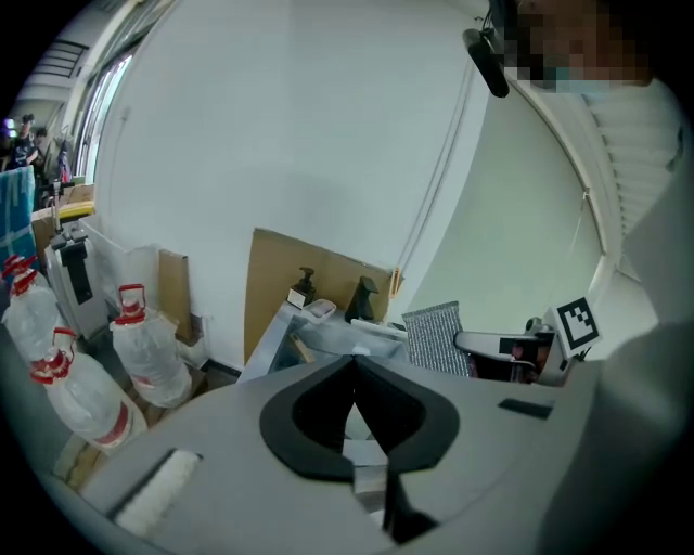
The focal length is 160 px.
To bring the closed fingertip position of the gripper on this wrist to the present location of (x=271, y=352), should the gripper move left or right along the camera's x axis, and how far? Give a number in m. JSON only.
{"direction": "left", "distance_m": 0.198}

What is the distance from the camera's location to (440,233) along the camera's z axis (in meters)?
0.601

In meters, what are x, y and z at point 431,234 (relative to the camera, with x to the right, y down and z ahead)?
(0.321, -0.164, 0.602)

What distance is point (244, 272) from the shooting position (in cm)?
63.1

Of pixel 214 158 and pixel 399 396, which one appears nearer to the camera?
pixel 399 396

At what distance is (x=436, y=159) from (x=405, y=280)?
0.506 metres

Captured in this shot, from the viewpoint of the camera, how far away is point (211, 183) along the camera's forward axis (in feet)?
1.620

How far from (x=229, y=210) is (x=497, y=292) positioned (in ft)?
4.482

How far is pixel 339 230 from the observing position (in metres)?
0.596

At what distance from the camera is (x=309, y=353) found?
48.5cm

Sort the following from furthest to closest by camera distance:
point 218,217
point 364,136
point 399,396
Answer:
point 218,217
point 364,136
point 399,396

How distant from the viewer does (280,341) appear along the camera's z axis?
0.396m

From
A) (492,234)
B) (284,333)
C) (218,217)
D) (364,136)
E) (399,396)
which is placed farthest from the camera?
(492,234)

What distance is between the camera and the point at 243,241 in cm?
58.6

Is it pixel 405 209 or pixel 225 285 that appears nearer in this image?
pixel 405 209

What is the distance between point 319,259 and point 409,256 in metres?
0.357

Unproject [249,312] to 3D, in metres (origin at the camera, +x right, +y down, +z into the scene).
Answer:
(-0.465, 0.171, 0.684)

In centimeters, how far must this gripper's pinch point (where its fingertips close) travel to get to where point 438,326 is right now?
16.6

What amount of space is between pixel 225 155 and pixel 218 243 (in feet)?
1.187

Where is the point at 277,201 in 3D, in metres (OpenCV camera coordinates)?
(-0.269, -0.277, 0.545)

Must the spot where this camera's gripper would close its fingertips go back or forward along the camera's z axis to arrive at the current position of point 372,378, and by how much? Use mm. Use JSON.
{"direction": "back", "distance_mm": 27}

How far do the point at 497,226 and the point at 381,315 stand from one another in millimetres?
718

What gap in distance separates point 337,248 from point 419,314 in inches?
17.32

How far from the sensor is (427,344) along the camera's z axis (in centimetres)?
21.5

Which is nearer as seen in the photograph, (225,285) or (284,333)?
(284,333)

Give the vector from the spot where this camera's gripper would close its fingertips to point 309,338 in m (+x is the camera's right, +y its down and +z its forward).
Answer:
(-0.154, 0.173, 0.449)

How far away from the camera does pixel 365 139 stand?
48.7cm
